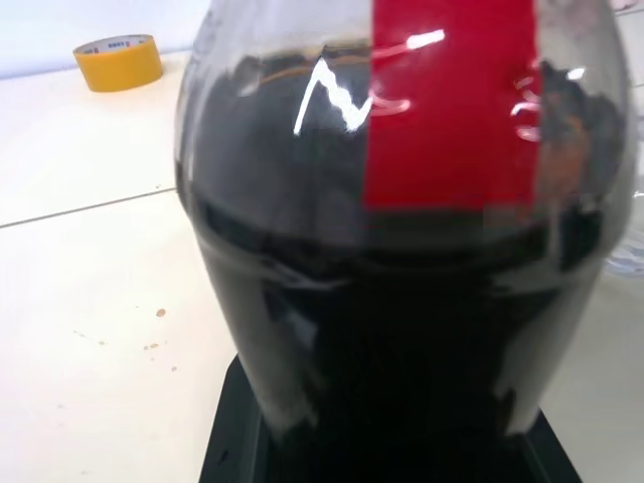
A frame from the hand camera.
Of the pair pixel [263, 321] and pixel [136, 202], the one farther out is pixel [136, 202].
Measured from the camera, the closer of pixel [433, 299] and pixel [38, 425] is pixel [433, 299].
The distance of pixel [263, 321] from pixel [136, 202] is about 18.6 centimeters.
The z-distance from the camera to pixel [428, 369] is 8.5 centimeters.
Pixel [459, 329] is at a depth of 9.5 centimeters.
